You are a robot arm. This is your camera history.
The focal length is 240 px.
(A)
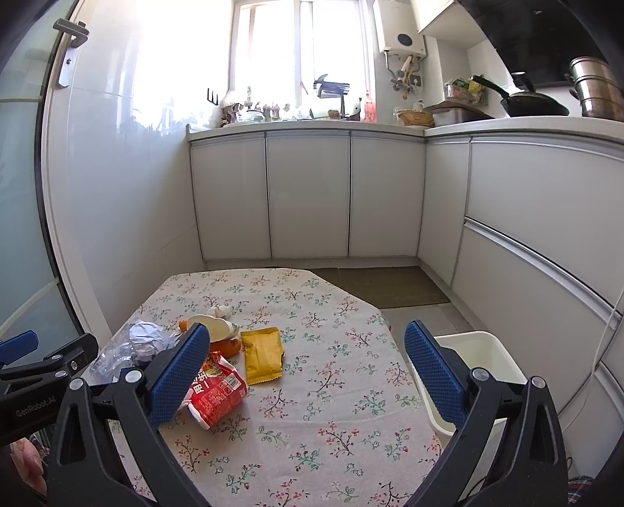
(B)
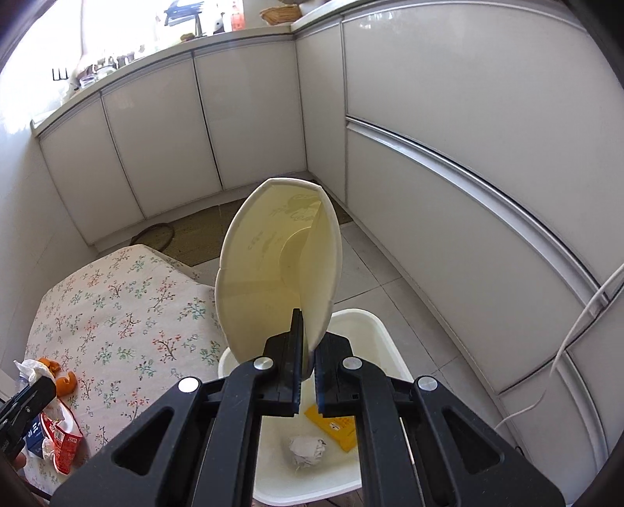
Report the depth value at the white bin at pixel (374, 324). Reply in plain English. 30.7 cm, roughly.
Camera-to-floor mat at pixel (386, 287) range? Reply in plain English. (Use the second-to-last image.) 112.5 cm from the camera.
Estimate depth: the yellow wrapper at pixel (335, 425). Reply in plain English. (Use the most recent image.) 39.6 cm or so.
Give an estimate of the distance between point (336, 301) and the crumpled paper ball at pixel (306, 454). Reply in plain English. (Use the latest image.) It's about 41.2 cm.
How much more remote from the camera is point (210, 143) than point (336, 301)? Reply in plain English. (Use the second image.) Point (210, 143) is farther by 18.9 cm.
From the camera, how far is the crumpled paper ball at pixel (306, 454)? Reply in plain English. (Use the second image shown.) About 32.9 cm from the camera.
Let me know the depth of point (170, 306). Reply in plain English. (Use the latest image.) Estimated at 35.2 cm.
